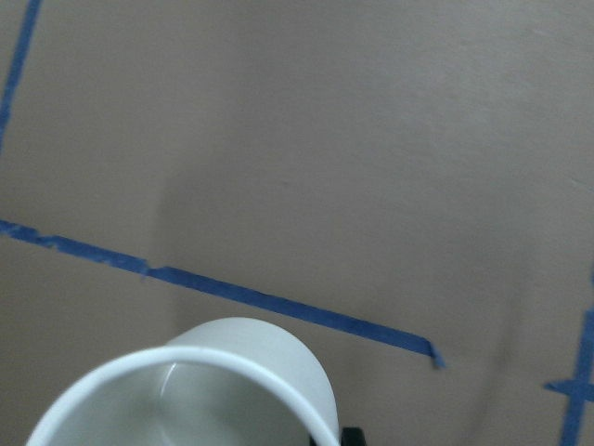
Seen from the camera, point x=423, y=430 lies at a depth of 24.9 cm.
Seen from the camera, point x=297, y=71 lies at a depth of 27.5 cm.
Seen from the camera, point x=49, y=373 lies at a depth of 27.3 cm.
Seen from the camera, point x=370, y=90 lies at a depth of 26.9 cm.
